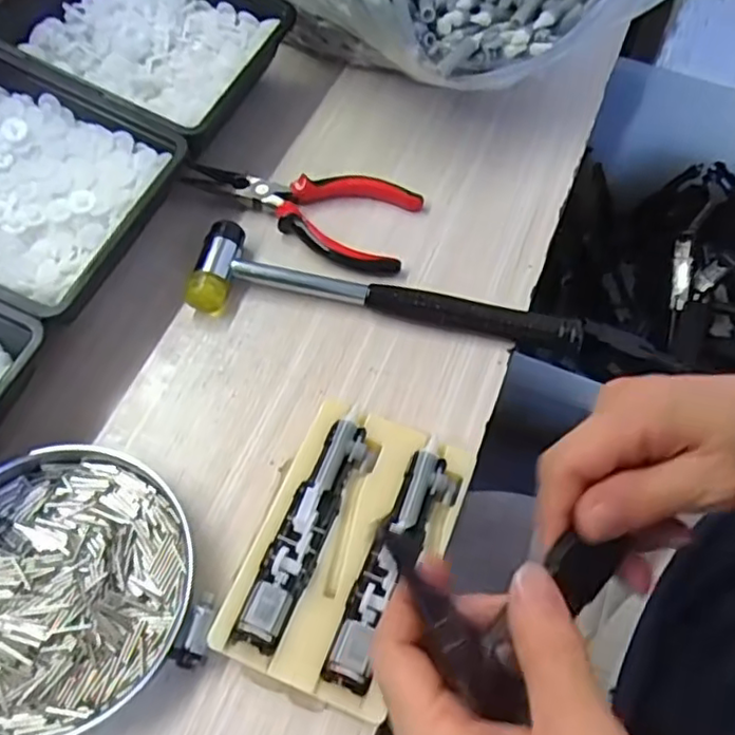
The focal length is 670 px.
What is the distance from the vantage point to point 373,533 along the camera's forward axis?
33.5 centimetres

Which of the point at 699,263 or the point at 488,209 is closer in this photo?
the point at 488,209

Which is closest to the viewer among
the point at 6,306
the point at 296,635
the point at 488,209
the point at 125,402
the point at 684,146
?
the point at 296,635

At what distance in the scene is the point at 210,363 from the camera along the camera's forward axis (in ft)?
1.311

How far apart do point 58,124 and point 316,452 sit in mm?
262

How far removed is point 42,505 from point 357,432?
168mm

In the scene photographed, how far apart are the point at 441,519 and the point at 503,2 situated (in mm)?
341

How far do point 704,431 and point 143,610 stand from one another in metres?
0.267

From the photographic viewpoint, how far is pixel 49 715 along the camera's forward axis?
302 mm

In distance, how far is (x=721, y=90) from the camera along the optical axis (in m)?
0.615

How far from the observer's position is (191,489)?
0.363 m

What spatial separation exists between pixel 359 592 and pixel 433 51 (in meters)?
0.329

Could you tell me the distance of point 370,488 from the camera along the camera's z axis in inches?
13.64

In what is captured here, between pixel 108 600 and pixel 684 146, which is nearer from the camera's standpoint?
pixel 108 600

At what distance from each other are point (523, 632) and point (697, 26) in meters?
0.573

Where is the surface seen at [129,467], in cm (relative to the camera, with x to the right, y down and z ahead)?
(-12.4, 5.2, 34.9)

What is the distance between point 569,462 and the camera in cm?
27.3

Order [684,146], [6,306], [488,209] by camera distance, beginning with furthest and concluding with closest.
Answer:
[684,146] → [488,209] → [6,306]

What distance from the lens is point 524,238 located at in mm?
451

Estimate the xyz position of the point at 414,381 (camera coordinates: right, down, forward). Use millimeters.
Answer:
(28, 9, 401)

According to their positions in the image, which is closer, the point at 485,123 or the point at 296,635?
the point at 296,635

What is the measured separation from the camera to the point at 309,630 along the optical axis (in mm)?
313

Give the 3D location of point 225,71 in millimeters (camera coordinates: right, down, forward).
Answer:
(-96, -199, 450)
